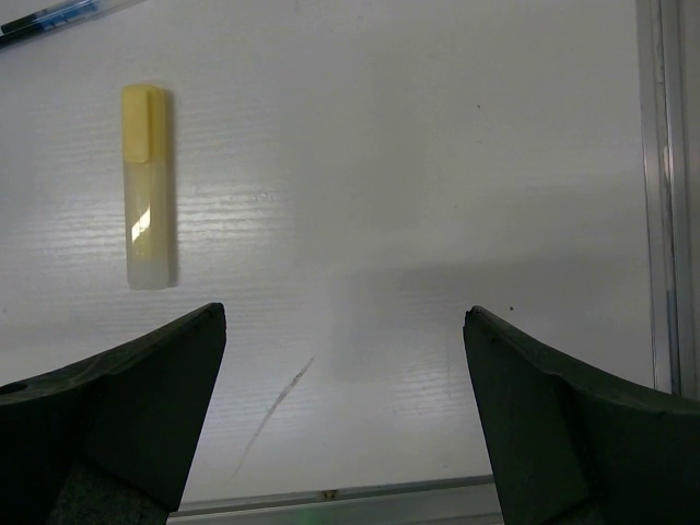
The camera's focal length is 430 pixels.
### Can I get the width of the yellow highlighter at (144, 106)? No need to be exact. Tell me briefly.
1 inch, roughly.

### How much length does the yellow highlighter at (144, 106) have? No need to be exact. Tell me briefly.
Approximately 5 inches.

